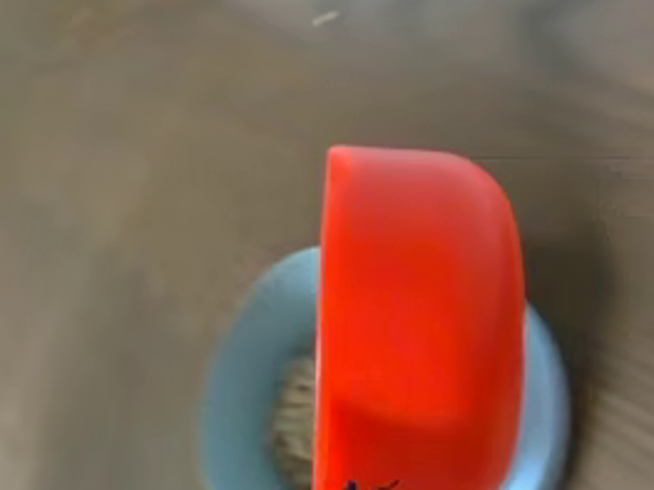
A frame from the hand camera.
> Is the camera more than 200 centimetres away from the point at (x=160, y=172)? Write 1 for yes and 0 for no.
0
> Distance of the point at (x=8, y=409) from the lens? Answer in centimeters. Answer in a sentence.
The point at (x=8, y=409) has a depth from the camera of 71.3 centimetres.
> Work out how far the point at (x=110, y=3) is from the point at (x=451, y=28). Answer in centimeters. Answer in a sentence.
A straight line from the point at (x=110, y=3) to the point at (x=451, y=28) would be 59.1 centimetres long.
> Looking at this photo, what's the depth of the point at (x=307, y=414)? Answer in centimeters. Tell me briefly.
The point at (x=307, y=414) is at a depth of 36.1 centimetres.
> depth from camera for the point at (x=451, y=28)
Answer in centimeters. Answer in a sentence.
Seen from the camera, the point at (x=451, y=28) lies at a depth of 48.4 centimetres.
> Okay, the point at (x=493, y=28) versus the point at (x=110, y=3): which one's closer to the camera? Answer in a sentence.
Of the point at (x=493, y=28) and the point at (x=110, y=3), the one in front from the camera's view is the point at (x=493, y=28).
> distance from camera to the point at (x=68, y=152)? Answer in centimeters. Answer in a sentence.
Looking through the camera, the point at (x=68, y=152) is about 86.0 centimetres away.
